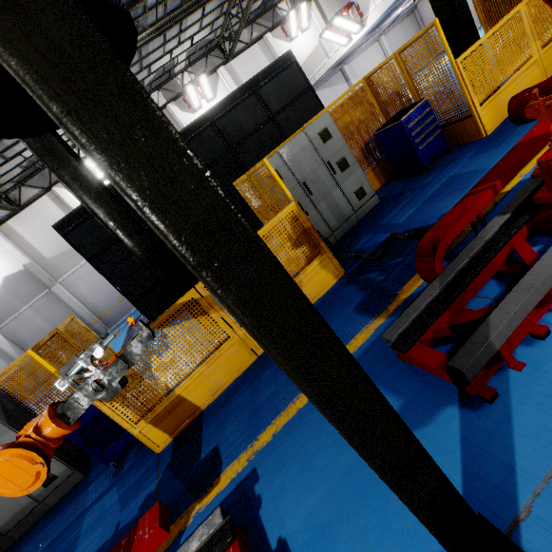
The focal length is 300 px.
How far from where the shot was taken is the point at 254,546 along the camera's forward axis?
2.41 meters

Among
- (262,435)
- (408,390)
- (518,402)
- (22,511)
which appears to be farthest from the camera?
(22,511)

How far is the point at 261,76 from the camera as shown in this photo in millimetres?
10778

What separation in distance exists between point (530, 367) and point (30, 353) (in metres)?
5.13

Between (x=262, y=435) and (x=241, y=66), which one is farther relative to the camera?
(x=241, y=66)

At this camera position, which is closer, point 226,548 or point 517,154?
point 226,548

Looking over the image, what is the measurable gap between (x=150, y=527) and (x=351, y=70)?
89.4 ft

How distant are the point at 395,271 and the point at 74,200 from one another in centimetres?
1888

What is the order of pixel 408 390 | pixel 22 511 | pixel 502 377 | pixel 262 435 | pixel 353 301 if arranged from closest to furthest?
pixel 502 377 < pixel 408 390 < pixel 262 435 < pixel 353 301 < pixel 22 511

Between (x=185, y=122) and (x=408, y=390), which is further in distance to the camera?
(x=185, y=122)

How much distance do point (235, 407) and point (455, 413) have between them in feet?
8.99

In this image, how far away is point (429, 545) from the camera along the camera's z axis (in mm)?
1766

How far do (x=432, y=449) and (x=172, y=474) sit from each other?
3.19 metres

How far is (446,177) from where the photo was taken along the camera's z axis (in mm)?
5666

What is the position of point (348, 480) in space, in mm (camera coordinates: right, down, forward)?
(570, 1613, 2366)

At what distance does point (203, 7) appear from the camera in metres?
14.5

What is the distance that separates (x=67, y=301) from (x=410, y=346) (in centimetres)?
2002

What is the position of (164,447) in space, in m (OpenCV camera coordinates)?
(-1.63, 2.53, 4.38)

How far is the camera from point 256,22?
1991cm

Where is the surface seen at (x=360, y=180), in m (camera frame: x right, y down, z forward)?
(1.81, -2.03, 6.58)

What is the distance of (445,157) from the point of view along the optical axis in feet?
21.2

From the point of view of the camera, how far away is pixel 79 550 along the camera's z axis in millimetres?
3745

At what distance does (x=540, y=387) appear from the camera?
2.07 meters
